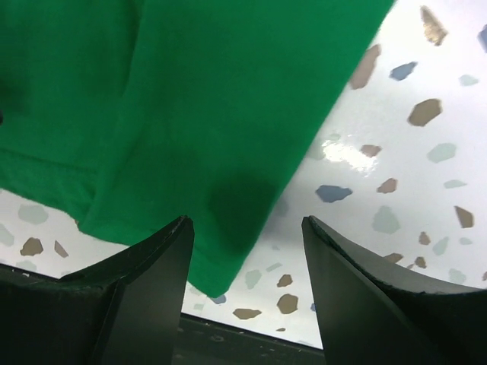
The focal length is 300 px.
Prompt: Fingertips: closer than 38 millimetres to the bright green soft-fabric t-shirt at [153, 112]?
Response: no

